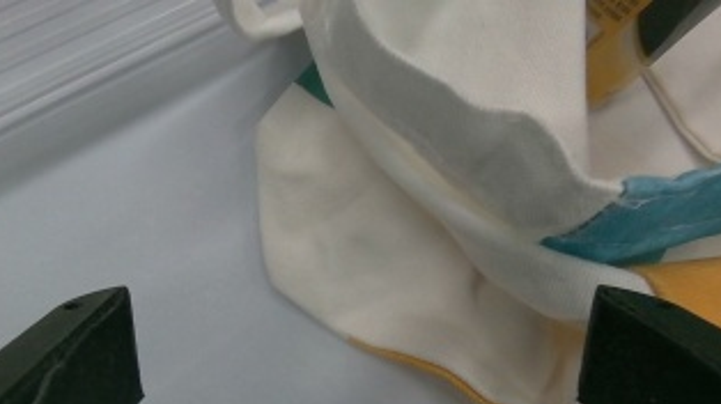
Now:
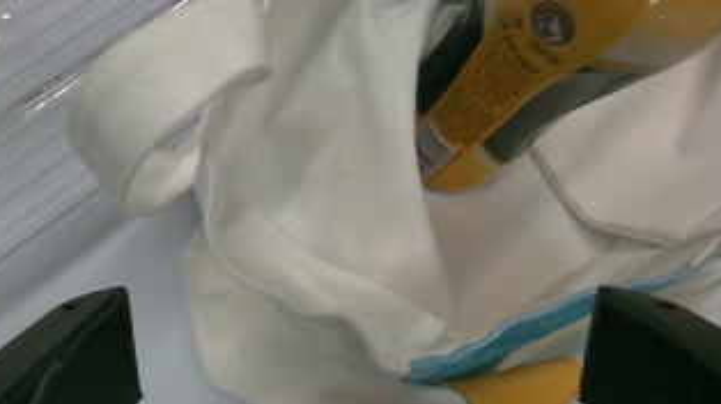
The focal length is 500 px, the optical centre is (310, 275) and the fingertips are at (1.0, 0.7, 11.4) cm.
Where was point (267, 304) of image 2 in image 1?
[360, 188]
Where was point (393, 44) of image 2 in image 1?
out of view
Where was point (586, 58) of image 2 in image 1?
out of view
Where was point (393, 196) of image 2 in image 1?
[549, 38]
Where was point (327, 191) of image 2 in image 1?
[451, 52]
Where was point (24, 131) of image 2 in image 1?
out of view
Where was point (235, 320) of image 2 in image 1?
[314, 209]
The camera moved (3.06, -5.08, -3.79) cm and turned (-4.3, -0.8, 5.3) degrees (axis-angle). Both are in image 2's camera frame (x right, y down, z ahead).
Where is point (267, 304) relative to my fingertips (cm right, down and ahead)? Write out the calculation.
Match in image 1: (360, 188)
Lens distortion: small
With the camera's turn undone = (360, 188) rotated by (4.3, 0.8, -5.3) degrees = (358, 144)
Parallax in y = 144 - 304 = -160 px
Pixels from centre = 144 - 275 = -131 px
Depth = (focal length * move down - pixels from centre * move ahead) / parallax = (500 * (-5.08) - (-131) * (-3.79)) / (-160) = (-2540 - 496.49) / (-160) = -3036.49 / (-160) = 19.0 cm
Right of the camera = (x - centre x) * depth / focal length = (267 - 310) * 19.0 / 500 = -1.6 cm
Down from the camera = (y - centre y) * depth / focal length = (304 - 275) * 19.0 / 500 = 1.1 cm
Offset = (right, down, depth) - fingertips = (-1.6, 1.1, 19.0) - (1.0, 0.7, 11.4) = (-2.6, 0.4, 7.6) cm
Would the fingertips close on that exact spot? no
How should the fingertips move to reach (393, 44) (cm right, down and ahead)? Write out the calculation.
Match in image 1: out of view, so can't triangulate
Depth by eye ≈ 15.4 cm
Right of the camera = (x - centre x) * depth / focal length = (393 - 310) * 15.4 / 500 = 2.6 cm
Down from the camera = (y - centre y) * depth / focal length = (44 - 275) * 15.4 / 500 = -7.1 cm
Offset = (right, down, depth) - fingertips = (2.6, -7.1, 15.4) - (1.0, 0.7, 11.4) = (1.6, -7.8, 4.0) cm
Would the fingertips close on that exact spot? no
